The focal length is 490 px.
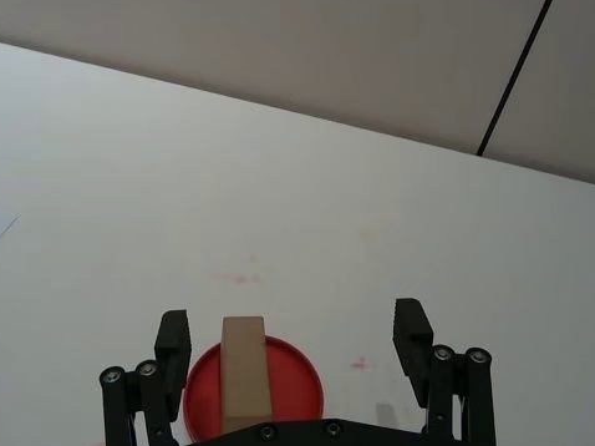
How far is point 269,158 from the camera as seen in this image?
0.377 m

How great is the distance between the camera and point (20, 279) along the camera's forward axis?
27.4 cm

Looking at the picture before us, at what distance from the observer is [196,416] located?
0.774 feet

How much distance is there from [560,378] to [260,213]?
0.681 feet

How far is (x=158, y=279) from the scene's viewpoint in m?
0.291

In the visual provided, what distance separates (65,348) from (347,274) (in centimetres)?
16.8

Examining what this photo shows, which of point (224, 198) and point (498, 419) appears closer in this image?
point (498, 419)

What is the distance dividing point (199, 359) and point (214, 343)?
0.082 ft

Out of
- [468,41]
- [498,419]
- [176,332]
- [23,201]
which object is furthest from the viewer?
[468,41]

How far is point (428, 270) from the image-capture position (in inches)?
12.93

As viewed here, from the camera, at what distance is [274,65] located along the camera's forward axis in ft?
1.340

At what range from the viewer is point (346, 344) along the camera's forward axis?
0.934ft

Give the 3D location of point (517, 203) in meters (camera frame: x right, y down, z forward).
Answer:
(0.172, -0.015, 0.387)

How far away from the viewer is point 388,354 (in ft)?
0.932

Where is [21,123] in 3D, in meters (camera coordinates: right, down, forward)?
(-0.209, -0.075, 0.358)

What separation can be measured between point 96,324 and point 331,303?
5.30 inches

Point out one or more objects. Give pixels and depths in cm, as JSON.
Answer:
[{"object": "stamp", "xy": [244, 373], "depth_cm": 20.7}]

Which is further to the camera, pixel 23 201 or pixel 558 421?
pixel 23 201
